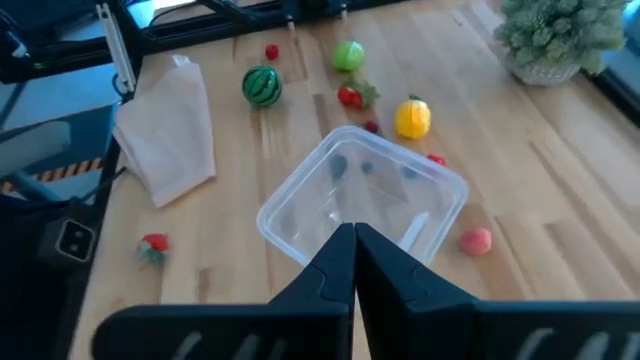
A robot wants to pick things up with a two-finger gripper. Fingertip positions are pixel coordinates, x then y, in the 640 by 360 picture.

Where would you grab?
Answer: [[140, 261], [170, 229]]

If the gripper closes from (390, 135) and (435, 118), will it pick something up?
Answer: Yes

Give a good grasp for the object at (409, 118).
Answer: [[387, 121], [436, 128]]

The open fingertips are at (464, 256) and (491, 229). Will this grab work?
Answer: Yes

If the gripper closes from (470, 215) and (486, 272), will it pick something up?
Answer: No

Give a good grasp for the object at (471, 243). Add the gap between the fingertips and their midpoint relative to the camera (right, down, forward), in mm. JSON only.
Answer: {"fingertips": [[472, 256], [479, 227]], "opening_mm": 38, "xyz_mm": [172, 67, 361]}

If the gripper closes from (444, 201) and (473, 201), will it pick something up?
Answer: Yes

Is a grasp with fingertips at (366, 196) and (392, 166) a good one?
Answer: No

